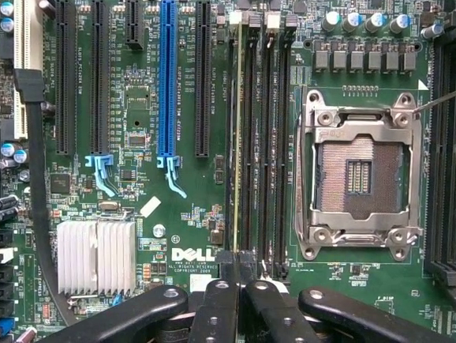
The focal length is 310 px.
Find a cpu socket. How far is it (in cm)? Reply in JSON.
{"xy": [358, 171], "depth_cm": 18.8}
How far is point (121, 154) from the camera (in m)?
0.190
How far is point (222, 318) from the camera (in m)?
0.087
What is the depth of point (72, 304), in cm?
19.0
